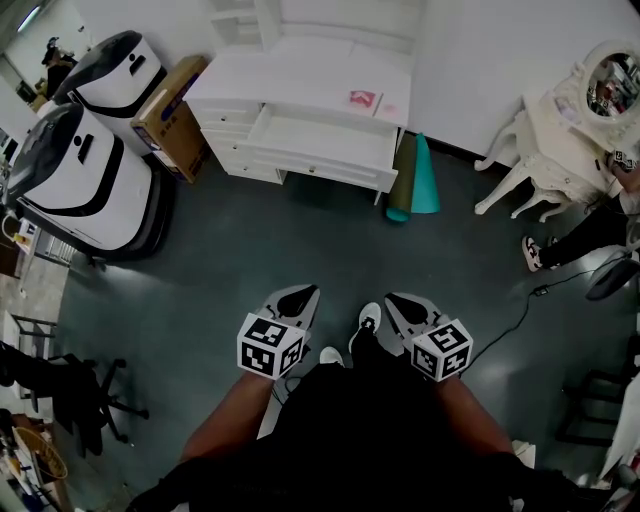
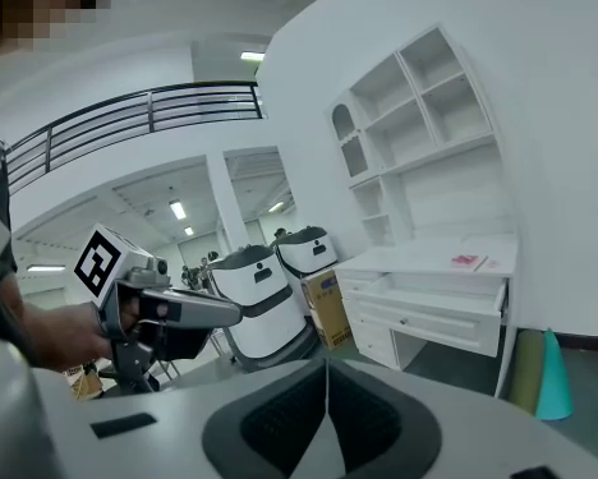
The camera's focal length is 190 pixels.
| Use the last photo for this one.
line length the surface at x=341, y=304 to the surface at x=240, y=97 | 3.38 metres |
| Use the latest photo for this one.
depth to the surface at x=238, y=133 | 2.50 metres |
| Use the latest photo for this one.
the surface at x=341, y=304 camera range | 1.55 metres |
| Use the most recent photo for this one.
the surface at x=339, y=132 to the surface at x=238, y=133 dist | 1.74 metres |
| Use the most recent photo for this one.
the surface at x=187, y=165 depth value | 2.37 metres |
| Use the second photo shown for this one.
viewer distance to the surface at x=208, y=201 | 4.47 metres |
